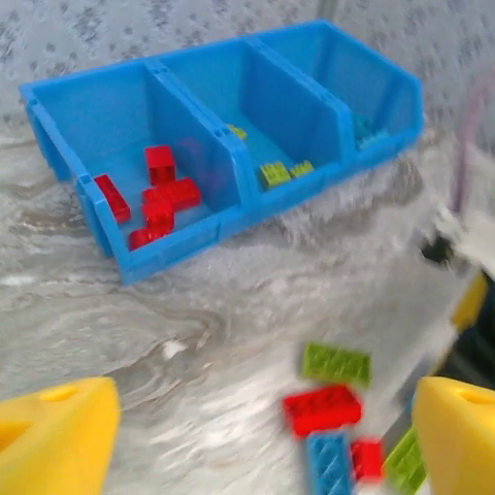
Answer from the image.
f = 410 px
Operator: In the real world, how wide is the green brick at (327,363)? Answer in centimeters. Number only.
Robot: 3.2
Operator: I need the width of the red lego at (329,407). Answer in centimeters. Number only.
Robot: 3.3
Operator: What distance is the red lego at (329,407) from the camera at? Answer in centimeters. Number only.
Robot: 34.5
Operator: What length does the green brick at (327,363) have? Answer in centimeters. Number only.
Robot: 6.5
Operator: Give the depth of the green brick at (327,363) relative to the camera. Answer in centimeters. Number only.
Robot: 38.0
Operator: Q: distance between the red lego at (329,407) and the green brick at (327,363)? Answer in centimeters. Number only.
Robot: 4.5
